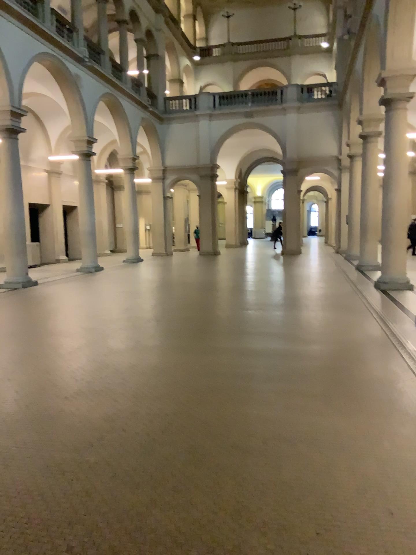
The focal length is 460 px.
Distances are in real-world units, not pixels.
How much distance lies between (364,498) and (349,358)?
2546mm

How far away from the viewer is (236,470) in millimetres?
2844

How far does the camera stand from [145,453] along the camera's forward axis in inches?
121

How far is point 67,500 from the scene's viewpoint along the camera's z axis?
256 centimetres

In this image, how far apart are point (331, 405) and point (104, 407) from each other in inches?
74.5

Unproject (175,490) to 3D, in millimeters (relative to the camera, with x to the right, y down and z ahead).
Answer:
(-182, 1258, 2645)

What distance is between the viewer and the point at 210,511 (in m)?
2.45

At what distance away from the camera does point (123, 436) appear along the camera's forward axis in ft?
10.9

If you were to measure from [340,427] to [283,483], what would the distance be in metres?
0.89

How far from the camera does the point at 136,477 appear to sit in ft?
9.12

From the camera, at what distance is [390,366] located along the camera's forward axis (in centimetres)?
470

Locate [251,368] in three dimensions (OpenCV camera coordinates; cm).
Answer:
(46, 101, 478)

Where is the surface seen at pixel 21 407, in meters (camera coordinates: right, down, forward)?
(-1.57, 1.15, 3.88)

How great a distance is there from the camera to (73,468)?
9.49 ft

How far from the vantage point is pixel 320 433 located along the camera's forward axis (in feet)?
10.8
